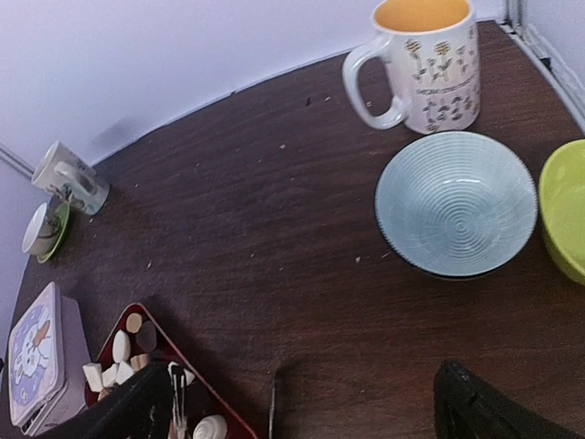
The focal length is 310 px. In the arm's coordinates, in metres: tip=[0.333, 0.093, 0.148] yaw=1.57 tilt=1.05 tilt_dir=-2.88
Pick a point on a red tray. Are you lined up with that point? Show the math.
Red tray: pixel (239, 425)
Where the gripper would land if lowered straight down: (380, 386)
Gap right in the image ≈ -0.120 m
Gap up in the image ≈ -0.032 m
Image right, in the arm's axes = (cos(yaw), sin(yaw)) = (cos(1.57), sin(1.57)) = (0.001, 1.000)
Image up, in the arm's axes = (-sin(yaw), cos(yaw)) = (-1.000, 0.001)
Move = gap right · image right + gap up · image up = -0.120 · (0.001, 1.000) + (-0.032) · (-1.000, 0.001) = (0.032, -0.120) m
New position = tip + move = (0.333, 0.093) + (0.032, -0.120) = (0.365, -0.027) m
Distance to move = √(0.032² + (-0.120)²) = 0.124 m
Lined up (within 0.02 m)? 0.124 ≥ 0.02, so no
